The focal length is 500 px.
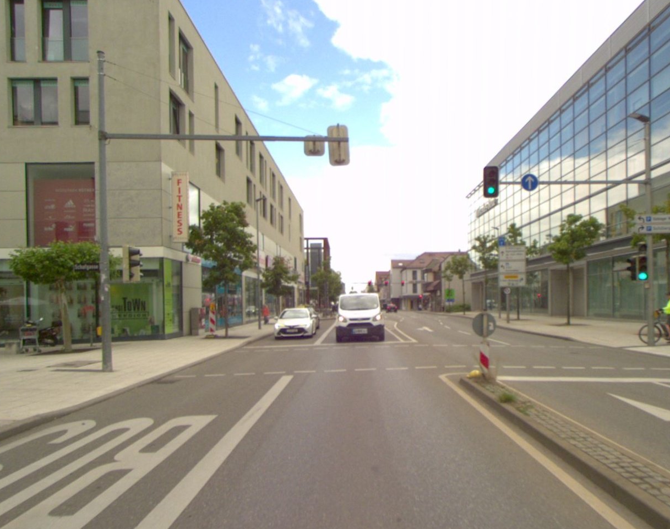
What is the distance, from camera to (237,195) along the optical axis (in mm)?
36267

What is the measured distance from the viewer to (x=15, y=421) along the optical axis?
24.7 ft

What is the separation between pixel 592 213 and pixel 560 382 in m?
28.4

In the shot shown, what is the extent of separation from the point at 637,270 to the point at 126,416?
52.6 feet

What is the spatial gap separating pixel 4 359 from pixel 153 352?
5210 mm

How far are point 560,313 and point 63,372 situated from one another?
38940 mm

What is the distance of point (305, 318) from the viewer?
23775 millimetres

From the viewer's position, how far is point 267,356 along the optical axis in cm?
1641

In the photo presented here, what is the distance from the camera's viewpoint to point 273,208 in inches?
2080

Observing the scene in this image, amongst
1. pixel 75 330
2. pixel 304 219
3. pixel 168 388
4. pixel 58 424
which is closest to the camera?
pixel 58 424

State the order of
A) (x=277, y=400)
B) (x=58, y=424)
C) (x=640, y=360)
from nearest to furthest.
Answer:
(x=58, y=424) → (x=277, y=400) → (x=640, y=360)

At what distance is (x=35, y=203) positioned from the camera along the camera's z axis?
2320 centimetres

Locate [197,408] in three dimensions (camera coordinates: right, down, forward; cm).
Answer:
(-232, 246, 846)

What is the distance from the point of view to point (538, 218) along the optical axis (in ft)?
144

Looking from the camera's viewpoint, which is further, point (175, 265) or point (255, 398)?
point (175, 265)

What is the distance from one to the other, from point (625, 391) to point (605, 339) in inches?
474

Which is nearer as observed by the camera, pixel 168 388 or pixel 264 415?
pixel 264 415

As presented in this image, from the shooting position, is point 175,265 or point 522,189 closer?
point 522,189

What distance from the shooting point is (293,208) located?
67606mm

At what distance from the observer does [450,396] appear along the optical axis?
833cm

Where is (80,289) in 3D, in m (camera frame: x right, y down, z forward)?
(-11.37, 1.21, 22.99)

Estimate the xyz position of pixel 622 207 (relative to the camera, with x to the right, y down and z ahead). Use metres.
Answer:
(11.86, -2.31, 20.36)

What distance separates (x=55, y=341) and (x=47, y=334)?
1.42ft
